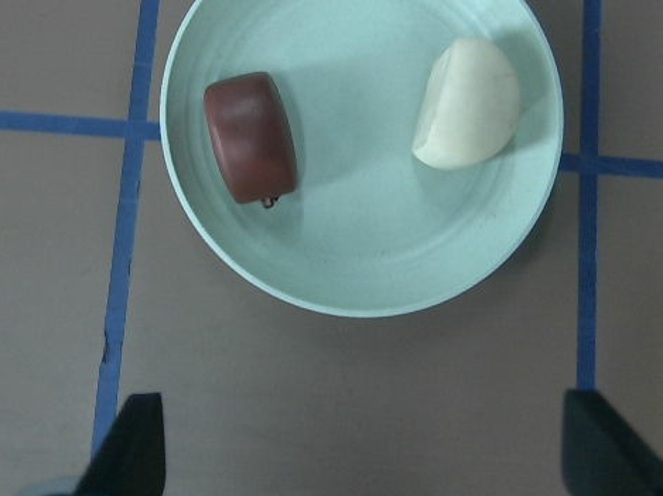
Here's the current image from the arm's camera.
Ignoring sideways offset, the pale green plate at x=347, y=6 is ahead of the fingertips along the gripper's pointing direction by 8 inches.
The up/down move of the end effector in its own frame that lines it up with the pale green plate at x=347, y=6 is 5 inches up.
